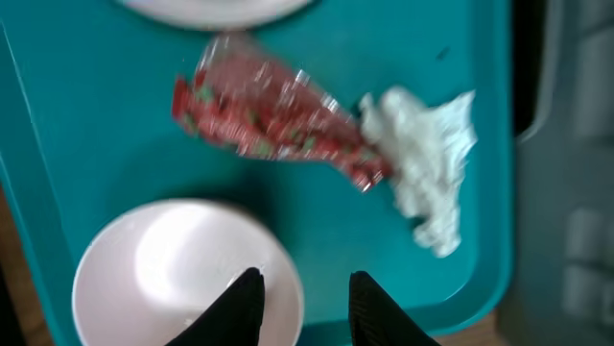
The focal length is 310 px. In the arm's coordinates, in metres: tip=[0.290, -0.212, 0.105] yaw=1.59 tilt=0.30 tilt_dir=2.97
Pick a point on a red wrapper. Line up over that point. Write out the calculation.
Red wrapper: pixel (273, 121)
Where the gripper would land: (296, 198)
Gap right in the image ≈ -0.013 m
Gap up in the image ≈ 0.049 m
Image right, in the arm's axes = (cos(yaw), sin(yaw)) = (cos(1.59), sin(1.59)) = (-0.019, 1.000)
Image up, in the arm's axes = (-sin(yaw), cos(yaw)) = (-1.000, -0.019)
Move = gap right * image right + gap up * image up = -0.013 * (-0.019, 1.000) + 0.049 * (-1.000, -0.019) = (-0.049, -0.014) m
Target = tip + move = (0.290, -0.212) + (-0.049, -0.014) = (0.241, -0.226) m
Distance to move = sqrt((-0.049)^2 + (-0.014)^2) = 0.051 m
Lined up to begin with (within 0.02 m)? 0.051 >= 0.02, so no
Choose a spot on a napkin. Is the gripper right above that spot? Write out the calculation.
Napkin: pixel (428, 168)
Where the gripper would land: (296, 198)
Gap right in the image ≈ 0.066 m
Gap up in the image ≈ 0.027 m
Image right, in the arm's axes = (cos(yaw), sin(yaw)) = (cos(1.59), sin(1.59)) = (-0.019, 1.000)
Image up, in the arm's axes = (-sin(yaw), cos(yaw)) = (-1.000, -0.019)
Move = gap right * image right + gap up * image up = 0.066 * (-0.019, 1.000) + 0.027 * (-1.000, -0.019) = (-0.028, 0.065) m
Target = tip + move = (0.290, -0.212) + (-0.028, 0.065) = (0.262, -0.147) m
Distance to move = sqrt((-0.028)^2 + 0.065^2) = 0.071 m
Lined up (within 0.02 m)? 0.071 >= 0.02, so no
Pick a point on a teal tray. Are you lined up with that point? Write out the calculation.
Teal tray: pixel (96, 144)
Where the gripper would land: (296, 198)
Gap right in the image ≈ -0.124 m
Gap up in the image ≈ 0.034 m
Image right, in the arm's axes = (cos(yaw), sin(yaw)) = (cos(1.59), sin(1.59)) = (-0.019, 1.000)
Image up, in the arm's axes = (-sin(yaw), cos(yaw)) = (-1.000, -0.019)
Move = gap right * image right + gap up * image up = -0.124 * (-0.019, 1.000) + 0.034 * (-1.000, -0.019) = (-0.032, -0.125) m
Target = tip + move = (0.290, -0.212) + (-0.032, -0.125) = (0.258, -0.337) m
Distance to move = sqrt((-0.032)^2 + (-0.125)^2) = 0.129 m
Lined up (within 0.02 m)? 0.129 >= 0.02, so no
